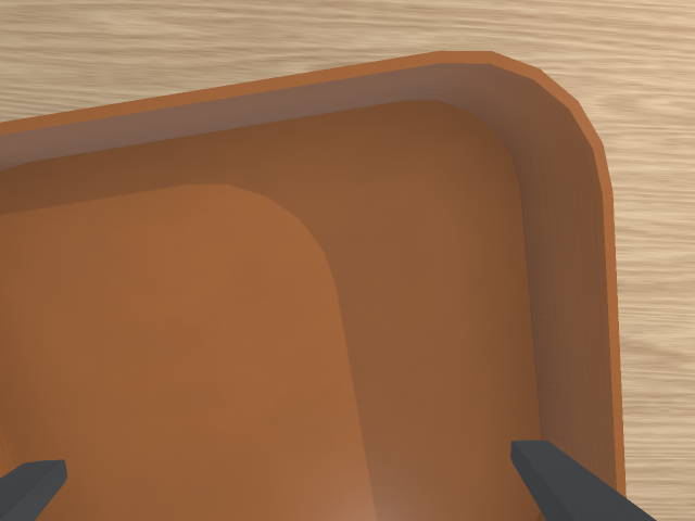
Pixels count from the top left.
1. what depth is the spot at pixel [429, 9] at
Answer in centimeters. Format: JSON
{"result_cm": 18.1}
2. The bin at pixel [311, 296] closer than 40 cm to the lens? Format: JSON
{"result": true}
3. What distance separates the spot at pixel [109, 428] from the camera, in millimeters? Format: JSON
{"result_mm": 206}
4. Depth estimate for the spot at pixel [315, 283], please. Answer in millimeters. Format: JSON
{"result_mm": 197}
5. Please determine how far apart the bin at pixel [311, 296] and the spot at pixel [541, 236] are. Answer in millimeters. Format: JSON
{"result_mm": 104}
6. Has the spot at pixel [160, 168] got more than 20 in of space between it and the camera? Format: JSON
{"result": false}
